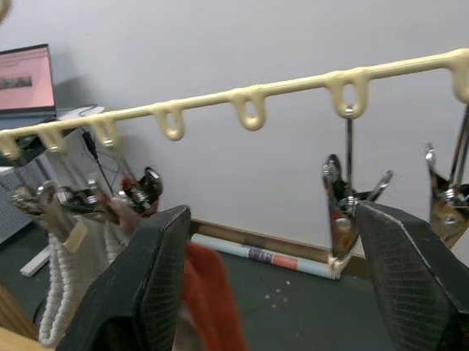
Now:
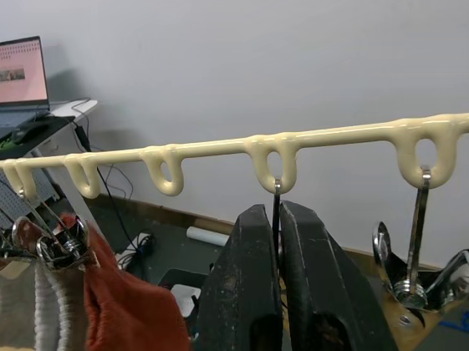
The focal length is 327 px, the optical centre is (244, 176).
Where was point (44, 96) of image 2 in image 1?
[51, 103]
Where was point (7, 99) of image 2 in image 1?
[14, 106]
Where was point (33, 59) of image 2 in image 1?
[41, 66]
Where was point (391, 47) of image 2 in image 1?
[398, 52]
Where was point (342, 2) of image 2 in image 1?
[349, 9]
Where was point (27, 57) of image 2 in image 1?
[34, 64]
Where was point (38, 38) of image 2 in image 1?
[46, 46]
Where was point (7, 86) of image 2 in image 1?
[14, 93]
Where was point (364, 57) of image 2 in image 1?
[371, 62]
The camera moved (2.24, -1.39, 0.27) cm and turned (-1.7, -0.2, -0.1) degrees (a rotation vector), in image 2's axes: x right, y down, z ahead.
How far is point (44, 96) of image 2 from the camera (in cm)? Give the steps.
Match in image 1: (51, 103)
Lens distortion: small
With the camera's turn undone = (51, 103) rotated by (1.7, 0.2, 0.1) degrees = (51, 93)
Parallax in x = 51 − 44 = 7 px, too small to triangulate
Estimated depth ≈ 104.6 cm
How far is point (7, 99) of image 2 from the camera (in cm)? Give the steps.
Match in image 1: (14, 106)
Lens distortion: small
With the camera's turn undone = (14, 106) rotated by (1.7, 0.2, 0.1) degrees = (14, 96)
Parallax in x = 14 − 7 = 7 px, too small to triangulate
Estimated depth ≈ 110.9 cm
